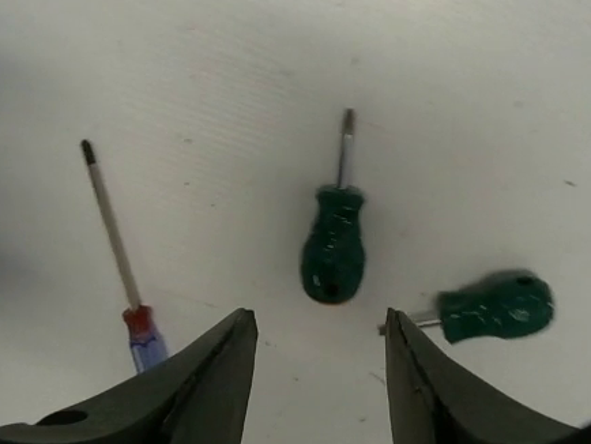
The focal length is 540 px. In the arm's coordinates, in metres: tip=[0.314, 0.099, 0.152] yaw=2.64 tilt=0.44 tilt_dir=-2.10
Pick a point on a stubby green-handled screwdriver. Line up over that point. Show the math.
Stubby green-handled screwdriver: at (509, 307)
Where the gripper would land: (327, 181)
Offset right in the picture ≈ 0.096 m
Offset up in the picture ≈ -0.065 m
Picture right, in the arm's axes = (cos(yaw), sin(yaw)) = (cos(2.64), sin(2.64)) = (-0.877, 0.481)
Picture up, in the arm's axes = (-sin(yaw), cos(yaw)) = (-0.481, -0.877)
Move = offset right × picture right + offset up × picture up = 0.096 × (-0.877, 0.481) + (-0.065) × (-0.481, -0.877) = (-0.053, 0.103) m
New position = tip + move = (0.314, 0.099) + (-0.053, 0.103) = (0.261, 0.202) m
Length of the move = √((-0.053)² + 0.103²) = 0.116 m
Lined up already (within 0.02 m)? 0.116 ≥ 0.02, so no
